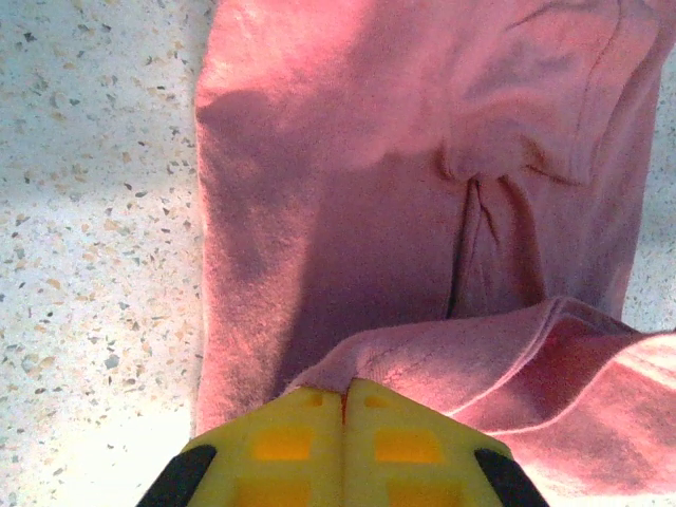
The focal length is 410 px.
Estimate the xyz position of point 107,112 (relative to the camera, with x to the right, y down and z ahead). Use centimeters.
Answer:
(-7.2, -4.4, 12.8)

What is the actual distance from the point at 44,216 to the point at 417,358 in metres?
0.120

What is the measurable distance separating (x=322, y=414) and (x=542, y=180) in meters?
0.174

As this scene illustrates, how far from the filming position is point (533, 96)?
17.9 centimetres

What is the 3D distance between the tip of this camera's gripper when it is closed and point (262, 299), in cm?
6.6

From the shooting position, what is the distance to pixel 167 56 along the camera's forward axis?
0.132 m

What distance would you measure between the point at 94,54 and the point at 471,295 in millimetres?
172

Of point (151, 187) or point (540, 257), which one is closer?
point (151, 187)

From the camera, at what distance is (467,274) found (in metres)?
0.188

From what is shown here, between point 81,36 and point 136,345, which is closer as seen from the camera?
point 81,36

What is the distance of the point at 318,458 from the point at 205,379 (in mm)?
104

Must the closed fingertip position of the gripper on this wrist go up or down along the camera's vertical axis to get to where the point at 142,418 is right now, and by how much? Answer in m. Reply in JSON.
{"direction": "down", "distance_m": 0.026}

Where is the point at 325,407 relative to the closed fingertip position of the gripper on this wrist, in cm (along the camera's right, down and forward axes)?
(-0.4, -0.6, -1.7)

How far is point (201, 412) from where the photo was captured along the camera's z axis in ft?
0.507

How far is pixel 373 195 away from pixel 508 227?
0.248ft

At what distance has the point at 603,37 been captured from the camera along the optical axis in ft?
0.634

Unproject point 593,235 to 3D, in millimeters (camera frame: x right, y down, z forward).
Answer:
(142, -10, 227)

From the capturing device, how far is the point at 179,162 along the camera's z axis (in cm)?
13.9

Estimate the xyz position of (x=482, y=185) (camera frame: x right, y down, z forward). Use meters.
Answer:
(0.065, -0.030, 0.184)

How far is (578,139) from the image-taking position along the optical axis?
0.201m

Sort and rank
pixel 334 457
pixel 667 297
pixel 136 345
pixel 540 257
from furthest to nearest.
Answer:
pixel 667 297
pixel 540 257
pixel 136 345
pixel 334 457

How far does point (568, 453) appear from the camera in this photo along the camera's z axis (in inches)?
7.23

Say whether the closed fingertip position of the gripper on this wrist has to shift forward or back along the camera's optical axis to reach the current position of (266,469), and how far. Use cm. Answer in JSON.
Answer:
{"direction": "back", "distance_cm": 3.4}

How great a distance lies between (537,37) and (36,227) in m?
0.207

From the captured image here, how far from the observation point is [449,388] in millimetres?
110

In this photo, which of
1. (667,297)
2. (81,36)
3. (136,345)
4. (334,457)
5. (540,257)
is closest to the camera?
(334,457)

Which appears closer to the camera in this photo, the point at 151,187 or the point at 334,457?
the point at 334,457
